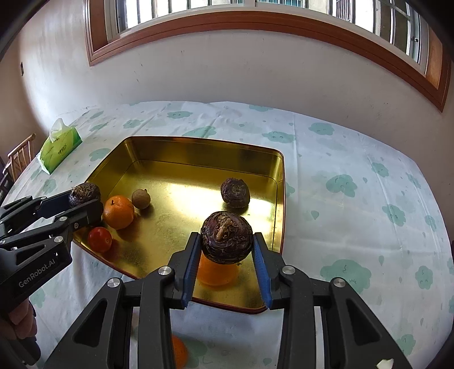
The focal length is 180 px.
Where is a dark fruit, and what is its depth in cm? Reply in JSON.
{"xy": [226, 232], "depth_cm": 10.8}
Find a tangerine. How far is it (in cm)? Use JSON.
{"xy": [212, 273], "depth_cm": 13.3}
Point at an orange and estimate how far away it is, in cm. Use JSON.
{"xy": [119, 209], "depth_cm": 17.0}
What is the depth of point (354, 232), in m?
0.177
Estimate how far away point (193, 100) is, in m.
0.567
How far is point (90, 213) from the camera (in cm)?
12.3
